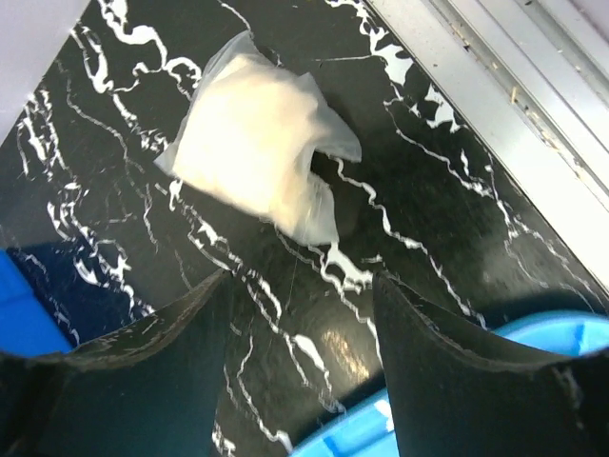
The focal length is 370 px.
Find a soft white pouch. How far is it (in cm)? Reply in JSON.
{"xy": [257, 121], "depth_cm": 18.5}
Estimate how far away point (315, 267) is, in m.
0.225
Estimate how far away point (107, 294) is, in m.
0.294
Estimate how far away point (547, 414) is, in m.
0.047
